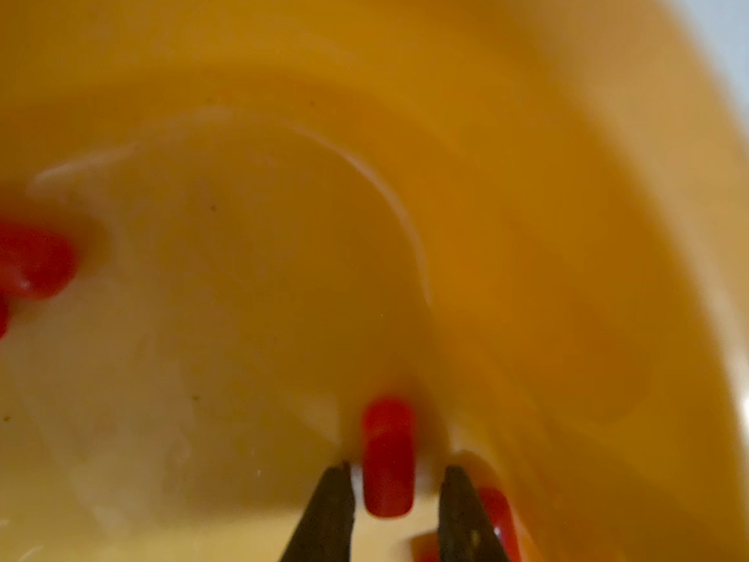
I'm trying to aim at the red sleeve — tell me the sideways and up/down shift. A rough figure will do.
Left: 2 millimetres, up: 13 millimetres
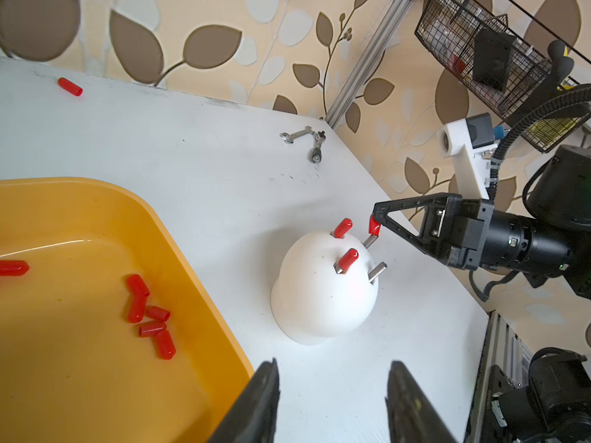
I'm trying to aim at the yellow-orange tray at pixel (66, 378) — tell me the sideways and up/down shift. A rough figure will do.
Left: 192 millimetres, down: 85 millimetres
